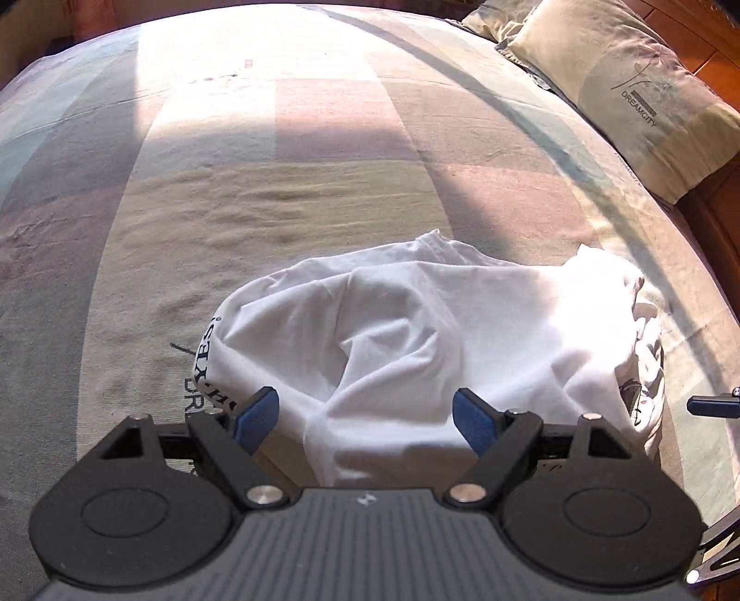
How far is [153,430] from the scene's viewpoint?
0.262 ft

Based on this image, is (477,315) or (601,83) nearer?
(477,315)

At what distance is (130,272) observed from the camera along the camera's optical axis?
246 mm

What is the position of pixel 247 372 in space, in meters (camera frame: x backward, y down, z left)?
(-0.188, 0.037, 0.068)

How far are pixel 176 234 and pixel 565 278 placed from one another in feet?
1.159

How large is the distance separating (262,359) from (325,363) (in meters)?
0.040

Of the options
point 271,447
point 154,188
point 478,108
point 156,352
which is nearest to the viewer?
point 271,447

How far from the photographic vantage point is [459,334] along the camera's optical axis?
0.743 ft

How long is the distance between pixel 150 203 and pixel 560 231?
46.5 centimetres

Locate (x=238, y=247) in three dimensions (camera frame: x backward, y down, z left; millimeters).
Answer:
(-279, -53, 109)

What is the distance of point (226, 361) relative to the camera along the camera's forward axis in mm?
189

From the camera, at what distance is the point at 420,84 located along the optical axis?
49.6 cm

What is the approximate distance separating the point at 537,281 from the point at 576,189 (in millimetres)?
283

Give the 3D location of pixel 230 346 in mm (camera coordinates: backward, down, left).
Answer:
(-201, 23, 84)

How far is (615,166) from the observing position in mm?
527

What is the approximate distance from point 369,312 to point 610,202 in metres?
0.493

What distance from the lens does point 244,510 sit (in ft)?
0.190

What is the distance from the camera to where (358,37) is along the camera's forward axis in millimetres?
616

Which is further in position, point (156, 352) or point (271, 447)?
point (156, 352)

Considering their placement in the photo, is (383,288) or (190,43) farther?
(190,43)

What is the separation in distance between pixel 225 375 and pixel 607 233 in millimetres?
500

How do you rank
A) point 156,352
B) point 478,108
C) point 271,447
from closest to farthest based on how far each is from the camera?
point 271,447 → point 156,352 → point 478,108

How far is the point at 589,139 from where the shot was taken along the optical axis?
1.834 feet
